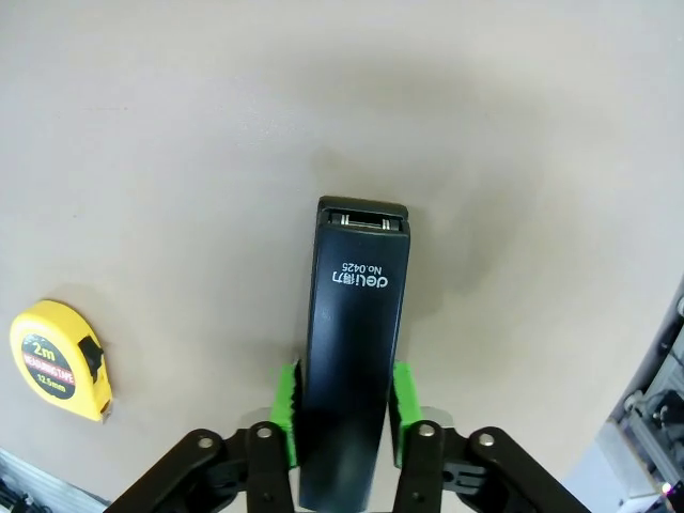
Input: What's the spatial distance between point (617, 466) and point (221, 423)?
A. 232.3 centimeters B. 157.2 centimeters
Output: B
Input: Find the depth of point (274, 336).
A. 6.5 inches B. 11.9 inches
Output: A
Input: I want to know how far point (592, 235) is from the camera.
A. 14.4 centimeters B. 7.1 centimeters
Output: A
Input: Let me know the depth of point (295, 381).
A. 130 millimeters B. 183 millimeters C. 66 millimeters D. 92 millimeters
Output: A
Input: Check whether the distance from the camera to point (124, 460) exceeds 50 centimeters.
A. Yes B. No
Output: B
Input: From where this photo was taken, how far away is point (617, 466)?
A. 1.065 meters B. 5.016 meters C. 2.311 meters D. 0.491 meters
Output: A
